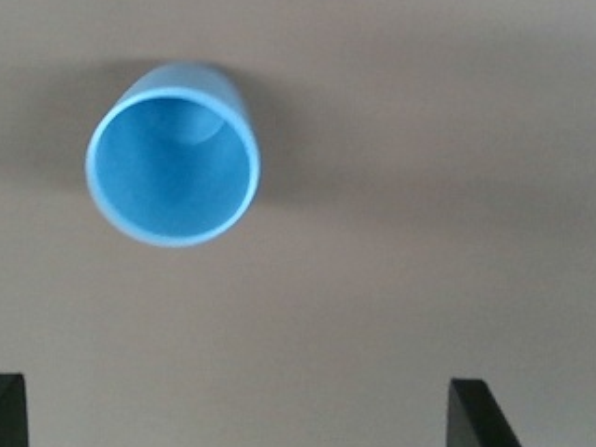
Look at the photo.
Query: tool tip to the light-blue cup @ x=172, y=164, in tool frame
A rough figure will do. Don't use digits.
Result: left: six centimetres; up: one centimetre; forward: twenty-six centimetres
